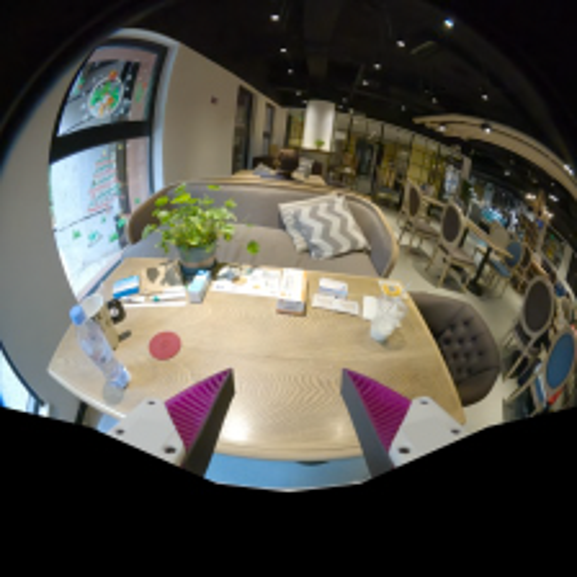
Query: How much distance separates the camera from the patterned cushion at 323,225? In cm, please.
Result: 137.7 centimeters.
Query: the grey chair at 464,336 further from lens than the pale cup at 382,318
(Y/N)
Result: Y.
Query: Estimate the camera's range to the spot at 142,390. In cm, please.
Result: 37.3 centimeters.
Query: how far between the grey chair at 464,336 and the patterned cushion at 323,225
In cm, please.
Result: 104.4 centimeters.
